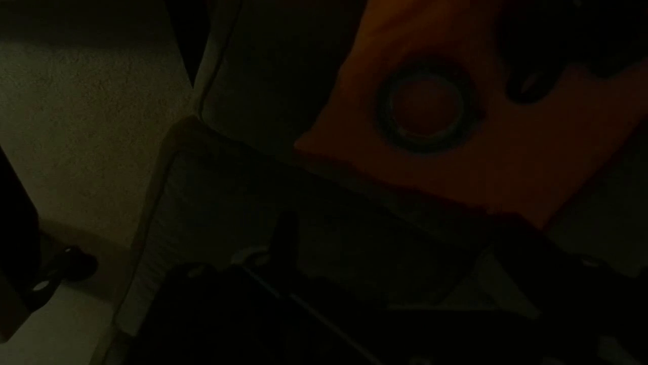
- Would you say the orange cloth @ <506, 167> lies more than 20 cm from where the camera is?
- Yes.
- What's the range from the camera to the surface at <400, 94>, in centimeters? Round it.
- Close to 42 cm.
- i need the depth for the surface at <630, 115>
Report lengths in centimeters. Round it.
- The surface at <630, 115> sits about 45 cm away.
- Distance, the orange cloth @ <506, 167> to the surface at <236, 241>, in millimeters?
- About 458 mm apart.
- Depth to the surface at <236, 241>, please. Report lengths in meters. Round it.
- 0.67 m.
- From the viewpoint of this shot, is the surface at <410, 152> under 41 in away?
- Yes.
